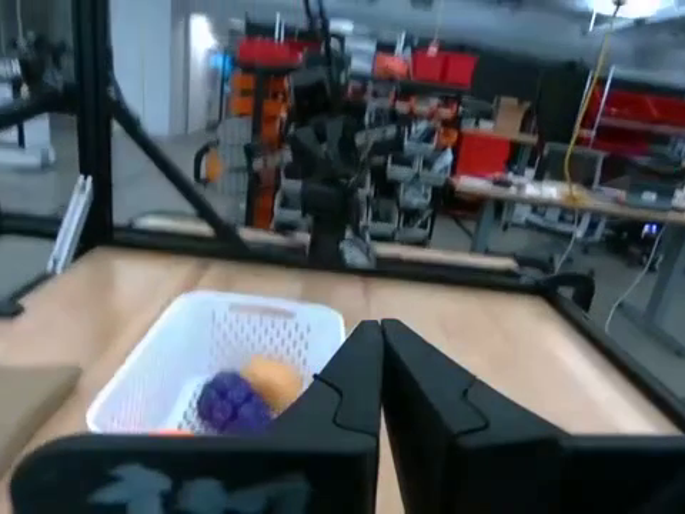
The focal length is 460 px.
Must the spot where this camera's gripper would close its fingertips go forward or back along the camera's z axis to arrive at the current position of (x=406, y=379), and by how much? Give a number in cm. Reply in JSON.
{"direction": "back", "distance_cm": 3.2}

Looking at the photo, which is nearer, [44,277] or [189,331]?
[189,331]

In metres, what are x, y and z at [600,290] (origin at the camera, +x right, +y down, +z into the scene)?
(1.758, 0.229, 3.181)

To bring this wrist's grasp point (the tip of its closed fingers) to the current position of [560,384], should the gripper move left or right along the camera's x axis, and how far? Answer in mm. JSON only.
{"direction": "right", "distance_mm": 231}

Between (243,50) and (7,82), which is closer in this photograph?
(7,82)

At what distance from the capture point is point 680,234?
2668mm

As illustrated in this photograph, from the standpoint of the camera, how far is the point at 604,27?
4.03 meters

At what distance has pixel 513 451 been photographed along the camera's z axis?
4.4cm

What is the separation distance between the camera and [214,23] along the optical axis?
14.504ft

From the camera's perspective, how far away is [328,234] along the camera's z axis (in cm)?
73.0

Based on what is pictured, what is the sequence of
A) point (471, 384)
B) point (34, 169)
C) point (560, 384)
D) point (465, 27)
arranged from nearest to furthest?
point (471, 384) < point (560, 384) < point (34, 169) < point (465, 27)

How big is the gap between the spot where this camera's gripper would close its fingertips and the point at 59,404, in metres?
0.37

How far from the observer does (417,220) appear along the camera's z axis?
230.5cm

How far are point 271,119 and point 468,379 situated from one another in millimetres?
2565

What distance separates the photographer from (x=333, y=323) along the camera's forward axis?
41.1 centimetres

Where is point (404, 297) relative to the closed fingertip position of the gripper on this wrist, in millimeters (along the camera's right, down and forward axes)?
(83, 41, 575)

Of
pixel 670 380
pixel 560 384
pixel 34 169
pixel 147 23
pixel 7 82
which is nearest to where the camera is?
pixel 560 384

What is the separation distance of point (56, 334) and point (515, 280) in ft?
2.15

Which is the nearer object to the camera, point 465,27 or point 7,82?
point 7,82

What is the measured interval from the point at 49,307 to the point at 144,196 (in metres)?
3.04

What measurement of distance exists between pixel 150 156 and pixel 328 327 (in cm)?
42.3

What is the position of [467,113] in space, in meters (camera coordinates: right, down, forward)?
(0.605, -0.697, 2.258)

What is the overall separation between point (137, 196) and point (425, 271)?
3.05 meters

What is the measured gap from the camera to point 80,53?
2.012 feet

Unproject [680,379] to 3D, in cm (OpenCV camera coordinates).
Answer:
(163.4, 59.2, 225.3)

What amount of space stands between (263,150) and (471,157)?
1.99 metres

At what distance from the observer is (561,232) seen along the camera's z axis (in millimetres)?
3461
